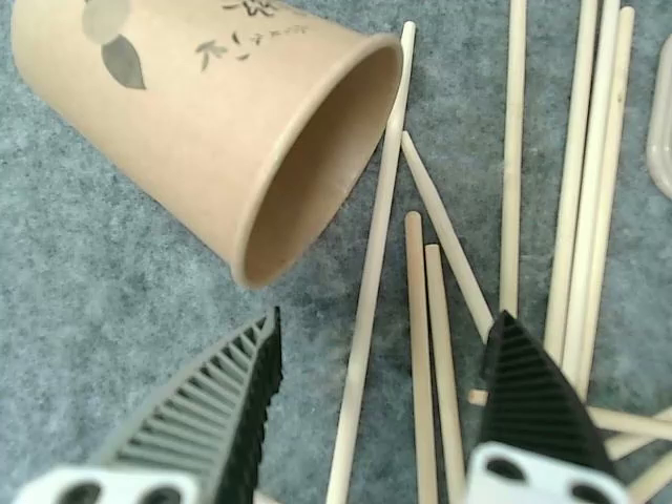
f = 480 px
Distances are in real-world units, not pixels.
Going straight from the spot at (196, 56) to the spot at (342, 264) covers 0.08 metres.
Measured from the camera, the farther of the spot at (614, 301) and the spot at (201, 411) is the spot at (614, 301).
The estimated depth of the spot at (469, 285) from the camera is 0.15 metres.
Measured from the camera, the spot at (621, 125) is 0.15 metres away.
